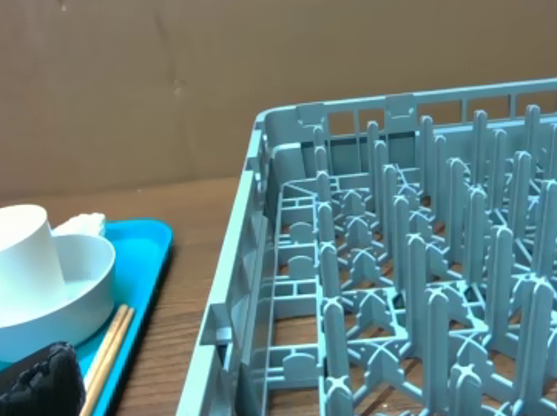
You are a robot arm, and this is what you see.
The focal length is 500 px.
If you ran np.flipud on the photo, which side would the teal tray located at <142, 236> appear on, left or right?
Left
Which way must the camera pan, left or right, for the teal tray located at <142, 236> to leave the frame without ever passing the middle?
Right
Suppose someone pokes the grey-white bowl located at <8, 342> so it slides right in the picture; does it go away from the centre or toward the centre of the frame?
Toward the centre
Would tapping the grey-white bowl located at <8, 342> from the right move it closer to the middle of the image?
No
